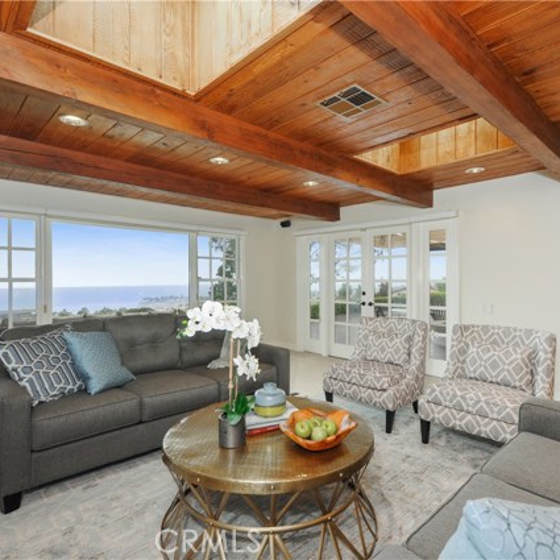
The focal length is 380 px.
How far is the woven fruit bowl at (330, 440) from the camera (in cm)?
181.0
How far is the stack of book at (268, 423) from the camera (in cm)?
199.0
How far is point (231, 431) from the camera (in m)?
1.781
